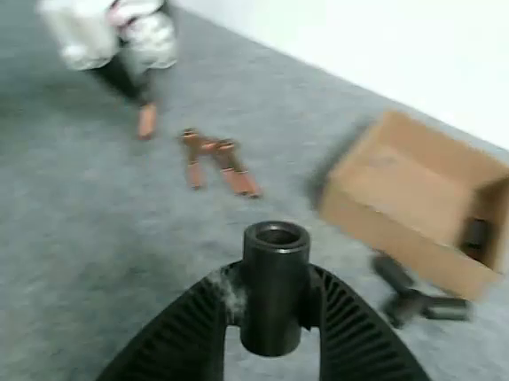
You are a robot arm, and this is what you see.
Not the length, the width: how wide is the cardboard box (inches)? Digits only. 5.9
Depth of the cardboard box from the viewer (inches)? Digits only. 16.2
